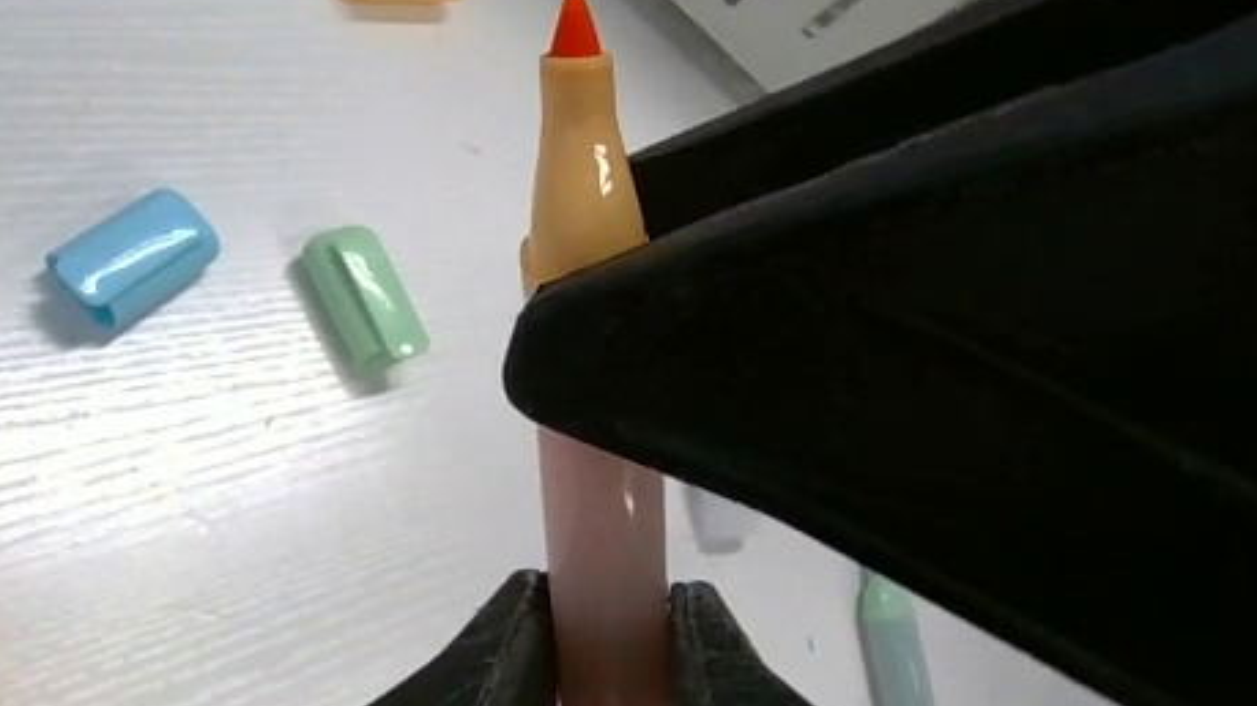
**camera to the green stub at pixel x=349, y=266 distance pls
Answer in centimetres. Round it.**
31 centimetres.

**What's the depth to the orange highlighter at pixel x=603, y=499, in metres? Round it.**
It's 0.12 metres away.

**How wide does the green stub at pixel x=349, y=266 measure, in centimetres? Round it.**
roughly 2 centimetres

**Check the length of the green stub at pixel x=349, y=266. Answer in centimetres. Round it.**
around 4 centimetres

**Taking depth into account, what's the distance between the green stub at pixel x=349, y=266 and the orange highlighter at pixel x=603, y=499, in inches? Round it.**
Roughly 9 inches.

